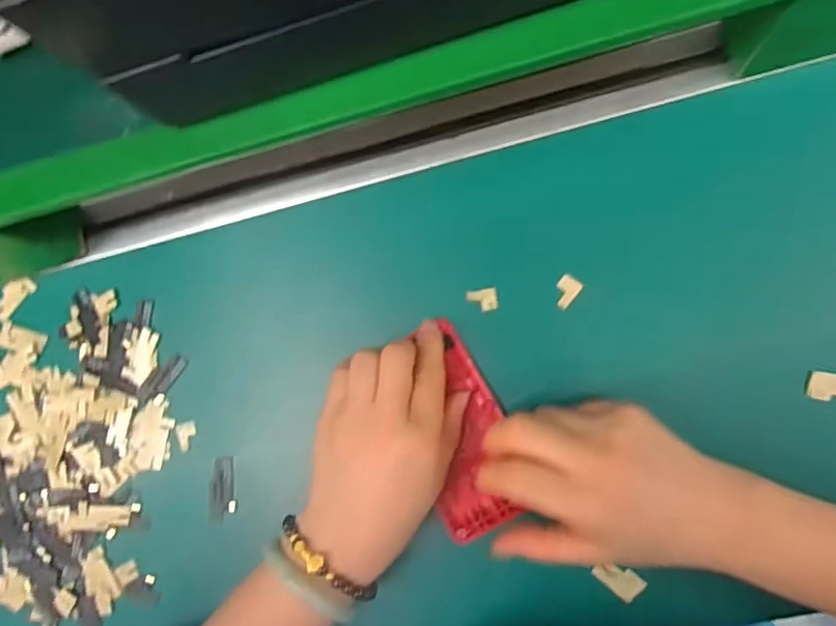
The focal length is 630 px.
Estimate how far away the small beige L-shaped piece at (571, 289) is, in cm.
38.1
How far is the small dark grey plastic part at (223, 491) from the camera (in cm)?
40.9
